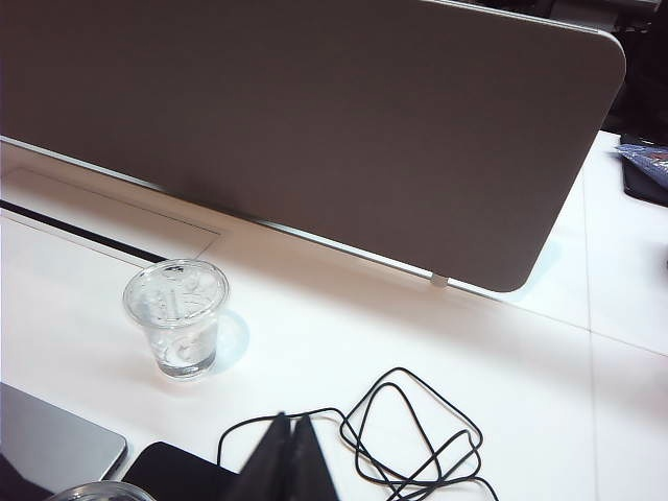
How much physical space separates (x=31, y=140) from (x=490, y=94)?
746 mm

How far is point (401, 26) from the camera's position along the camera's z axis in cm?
45.3

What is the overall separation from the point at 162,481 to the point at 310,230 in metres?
0.371

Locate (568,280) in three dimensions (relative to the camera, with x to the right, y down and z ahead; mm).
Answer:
(336, 46, 701)

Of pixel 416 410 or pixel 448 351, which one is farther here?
pixel 448 351

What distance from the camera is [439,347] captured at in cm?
57.6

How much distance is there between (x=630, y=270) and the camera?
73.2 cm

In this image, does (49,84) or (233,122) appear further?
(49,84)

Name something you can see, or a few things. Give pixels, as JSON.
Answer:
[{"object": "coiled cable", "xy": [407, 439]}]

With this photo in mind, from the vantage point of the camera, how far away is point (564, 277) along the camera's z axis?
705 mm

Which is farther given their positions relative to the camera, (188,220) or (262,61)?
(188,220)

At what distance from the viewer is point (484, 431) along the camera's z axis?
19.44 inches

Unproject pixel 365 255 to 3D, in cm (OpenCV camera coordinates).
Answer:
(3.8, 0.9, 70.0)

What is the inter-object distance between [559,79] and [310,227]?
368 mm

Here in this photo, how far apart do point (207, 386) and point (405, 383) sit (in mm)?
215

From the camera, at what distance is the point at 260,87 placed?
0.559 m

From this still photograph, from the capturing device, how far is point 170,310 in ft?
1.453

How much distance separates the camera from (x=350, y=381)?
1.724 ft
